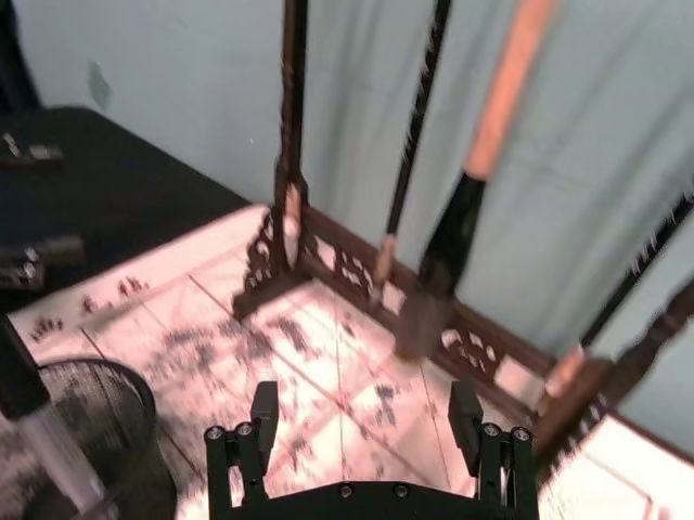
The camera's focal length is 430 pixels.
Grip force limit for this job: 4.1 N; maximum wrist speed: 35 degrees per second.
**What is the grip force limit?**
The grip force limit is 4.1 N.

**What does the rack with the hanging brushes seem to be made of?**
Dark carved wood

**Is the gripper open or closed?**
Open

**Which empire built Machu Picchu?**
The Inca Empire

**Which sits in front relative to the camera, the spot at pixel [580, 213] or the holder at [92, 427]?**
The holder at [92, 427]

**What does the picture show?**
A black gripper faces a dark carved rack with brushes hanging from it, on a pale patterned surface beside a black mesh cup.

